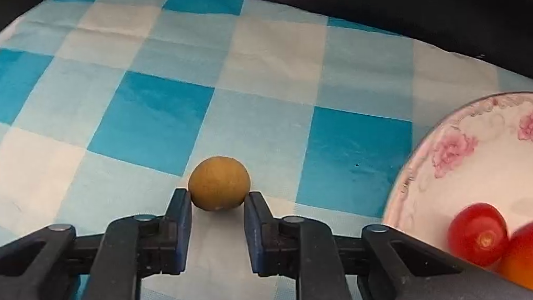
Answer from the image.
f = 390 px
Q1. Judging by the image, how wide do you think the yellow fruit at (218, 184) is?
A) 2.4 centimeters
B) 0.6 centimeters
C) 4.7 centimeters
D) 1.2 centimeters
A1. A

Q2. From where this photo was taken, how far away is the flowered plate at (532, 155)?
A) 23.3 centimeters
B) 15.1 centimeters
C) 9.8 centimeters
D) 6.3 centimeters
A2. B

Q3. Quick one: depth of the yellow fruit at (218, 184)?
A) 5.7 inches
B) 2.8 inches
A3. A

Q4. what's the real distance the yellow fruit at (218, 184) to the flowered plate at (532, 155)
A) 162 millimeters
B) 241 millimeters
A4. A

